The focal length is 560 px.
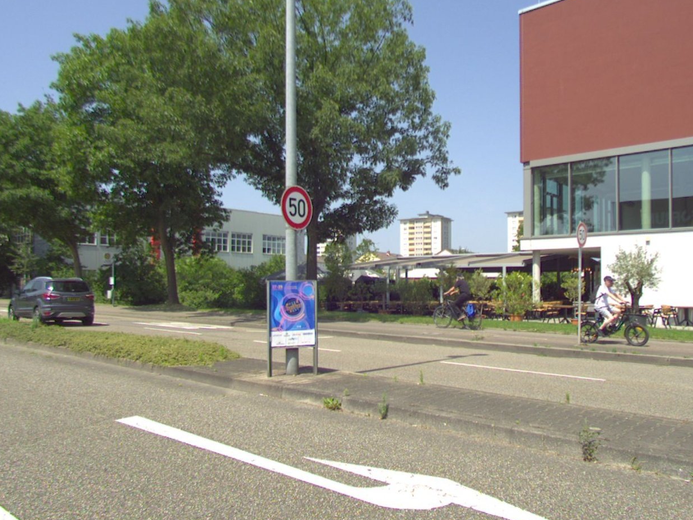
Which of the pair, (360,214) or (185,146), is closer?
(185,146)

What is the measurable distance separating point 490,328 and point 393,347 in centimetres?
380

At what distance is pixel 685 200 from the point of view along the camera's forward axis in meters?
27.7

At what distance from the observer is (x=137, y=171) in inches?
1158

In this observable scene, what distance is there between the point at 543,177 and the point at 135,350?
2347 centimetres

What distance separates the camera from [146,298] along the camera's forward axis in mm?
46704

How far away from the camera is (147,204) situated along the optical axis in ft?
111

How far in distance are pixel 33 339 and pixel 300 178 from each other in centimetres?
1568

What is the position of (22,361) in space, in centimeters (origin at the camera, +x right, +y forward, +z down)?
(-594, 1060, 182)

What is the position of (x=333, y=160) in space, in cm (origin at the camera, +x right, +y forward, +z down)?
(-54, 2482, -424)

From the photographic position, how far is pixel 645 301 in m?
22.4

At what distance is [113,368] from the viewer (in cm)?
954

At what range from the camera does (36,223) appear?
134 ft

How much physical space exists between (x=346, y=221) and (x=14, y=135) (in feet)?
88.4

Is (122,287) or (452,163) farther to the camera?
(122,287)

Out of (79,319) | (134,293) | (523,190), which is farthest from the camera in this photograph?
(134,293)

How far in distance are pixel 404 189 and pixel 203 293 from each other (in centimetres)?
2498

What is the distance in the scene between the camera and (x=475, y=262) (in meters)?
29.0

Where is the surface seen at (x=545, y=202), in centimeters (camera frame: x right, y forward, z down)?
(1120, 3114, -309)

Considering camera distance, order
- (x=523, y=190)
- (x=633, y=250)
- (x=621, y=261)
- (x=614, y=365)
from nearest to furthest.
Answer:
1. (x=614, y=365)
2. (x=621, y=261)
3. (x=633, y=250)
4. (x=523, y=190)

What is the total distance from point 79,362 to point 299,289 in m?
21.1

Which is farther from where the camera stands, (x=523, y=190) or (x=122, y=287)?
(x=122, y=287)

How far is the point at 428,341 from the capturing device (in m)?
15.8
